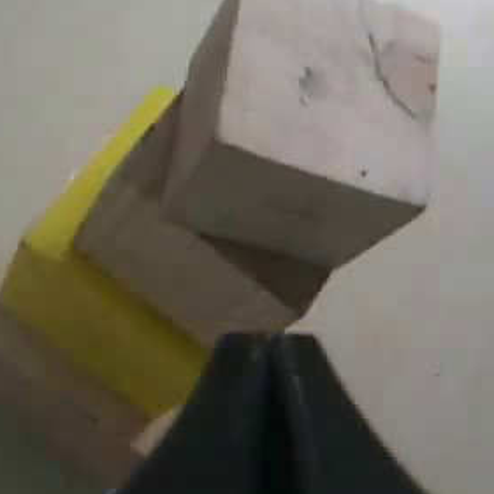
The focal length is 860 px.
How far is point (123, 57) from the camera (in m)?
0.394
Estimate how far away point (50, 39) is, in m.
0.384
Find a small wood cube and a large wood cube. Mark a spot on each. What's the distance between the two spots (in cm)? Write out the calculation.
Small wood cube: pixel (213, 287), depth ≈ 18.4 cm
Large wood cube: pixel (308, 109), depth ≈ 14.5 cm
Offset across the image ≈ 4.0 cm
Depth offset = 18.4 − 14.5 = 3.9 cm
Straight-line distance = √(offset across the image² + depth offset²) = √(4.0² + 3.9²) = 5.6 cm
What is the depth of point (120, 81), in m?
0.389
